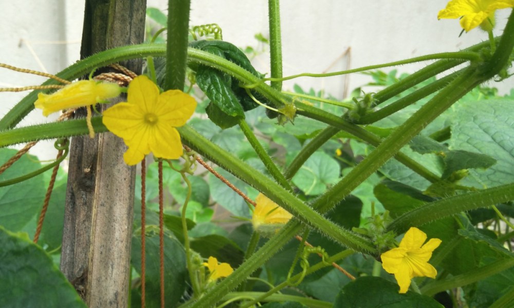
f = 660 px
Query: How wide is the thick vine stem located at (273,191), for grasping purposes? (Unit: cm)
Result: 0.8 centimetres.
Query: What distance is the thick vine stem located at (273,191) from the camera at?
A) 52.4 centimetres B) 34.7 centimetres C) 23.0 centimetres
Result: B) 34.7 centimetres
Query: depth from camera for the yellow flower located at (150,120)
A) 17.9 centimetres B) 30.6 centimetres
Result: B) 30.6 centimetres
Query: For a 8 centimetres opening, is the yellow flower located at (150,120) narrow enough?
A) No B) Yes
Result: B) Yes
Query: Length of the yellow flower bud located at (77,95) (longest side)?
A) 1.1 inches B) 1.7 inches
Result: B) 1.7 inches
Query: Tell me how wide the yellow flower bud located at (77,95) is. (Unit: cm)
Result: 1.2 centimetres.
